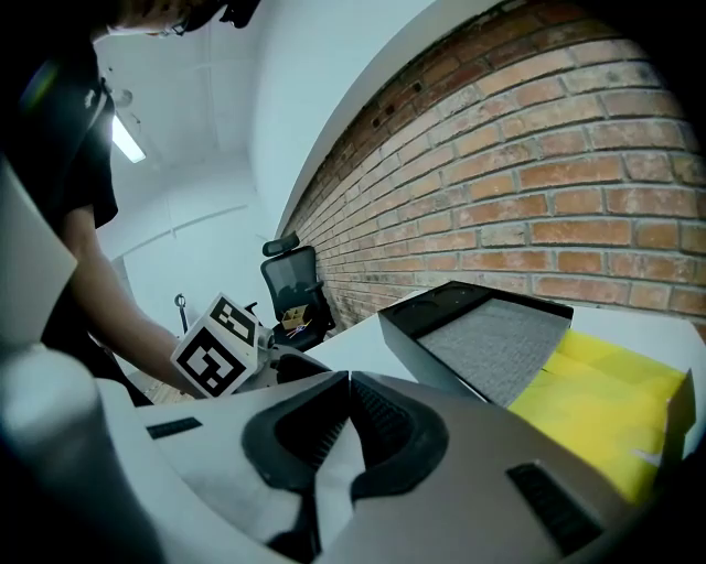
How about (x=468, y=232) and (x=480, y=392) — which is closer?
(x=480, y=392)

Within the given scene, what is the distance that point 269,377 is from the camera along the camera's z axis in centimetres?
15.5

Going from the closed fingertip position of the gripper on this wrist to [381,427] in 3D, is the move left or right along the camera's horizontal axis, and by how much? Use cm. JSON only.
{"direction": "right", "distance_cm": 2.2}

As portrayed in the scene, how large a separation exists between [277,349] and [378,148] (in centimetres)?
66.3

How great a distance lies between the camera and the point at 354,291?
1.014 metres

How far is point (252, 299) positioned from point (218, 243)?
0.966 metres

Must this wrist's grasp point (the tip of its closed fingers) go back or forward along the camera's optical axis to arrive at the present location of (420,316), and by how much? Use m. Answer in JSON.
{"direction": "forward", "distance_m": 0.153}

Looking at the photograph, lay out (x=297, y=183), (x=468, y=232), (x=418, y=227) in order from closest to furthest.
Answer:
(x=468, y=232), (x=418, y=227), (x=297, y=183)

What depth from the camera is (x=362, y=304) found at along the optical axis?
99.0cm

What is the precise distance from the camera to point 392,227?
590mm

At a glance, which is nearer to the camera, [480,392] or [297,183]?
[480,392]

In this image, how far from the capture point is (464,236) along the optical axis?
382 millimetres

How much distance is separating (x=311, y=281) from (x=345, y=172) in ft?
2.791

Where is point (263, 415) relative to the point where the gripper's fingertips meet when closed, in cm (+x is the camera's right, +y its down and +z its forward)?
(-3.0, 0.1, -5.3)

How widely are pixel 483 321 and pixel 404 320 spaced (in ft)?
0.407

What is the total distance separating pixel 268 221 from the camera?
6.741 feet

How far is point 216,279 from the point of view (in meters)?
2.028

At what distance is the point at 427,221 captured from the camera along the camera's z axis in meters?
0.461

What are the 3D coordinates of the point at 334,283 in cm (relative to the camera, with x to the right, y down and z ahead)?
(-14.1, -1.7, 123.3)

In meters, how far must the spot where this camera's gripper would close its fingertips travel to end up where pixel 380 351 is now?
0.238

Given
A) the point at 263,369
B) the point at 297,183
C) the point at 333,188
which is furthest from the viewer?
the point at 297,183

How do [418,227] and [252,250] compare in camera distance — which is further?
[252,250]

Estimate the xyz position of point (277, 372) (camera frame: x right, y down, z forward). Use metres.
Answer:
(-0.088, 0.100, 0.170)

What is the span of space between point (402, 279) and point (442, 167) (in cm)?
40.8

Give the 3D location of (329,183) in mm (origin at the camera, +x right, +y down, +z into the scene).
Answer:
(-133, -560, 818)

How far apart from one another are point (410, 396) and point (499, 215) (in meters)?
0.432

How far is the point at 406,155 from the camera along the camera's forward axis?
41.8 centimetres
